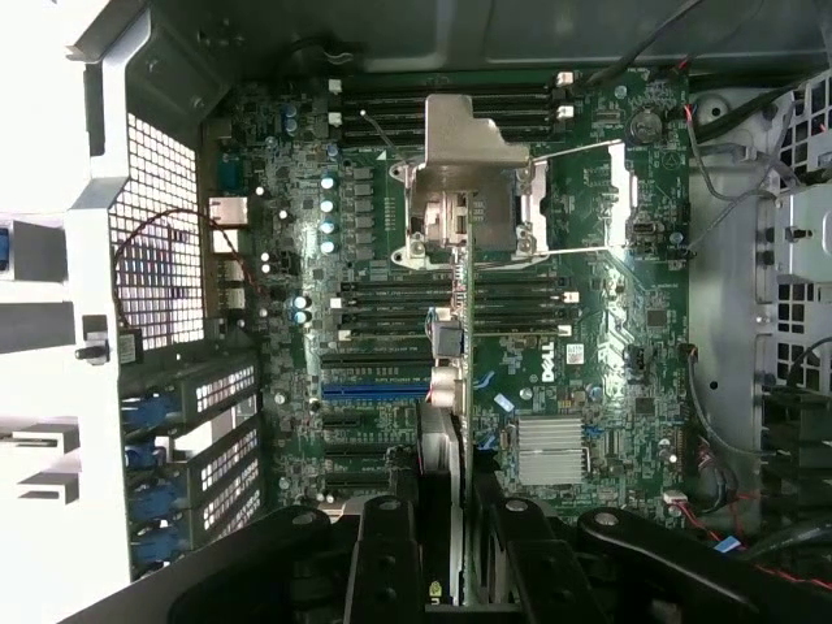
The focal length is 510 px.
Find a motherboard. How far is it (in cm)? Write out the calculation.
Pixel: (576, 337)
Endpoints: (221, 296), (687, 296)
Size in the image = 687 - 221 = 466 px
Physical size: about 29.5 cm
Depth = focal length * physical size / size in the image = 510 * 29.5 / 466 = 32.3 cm
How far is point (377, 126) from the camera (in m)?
0.323
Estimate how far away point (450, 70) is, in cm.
32.4
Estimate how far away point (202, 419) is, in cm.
25.2
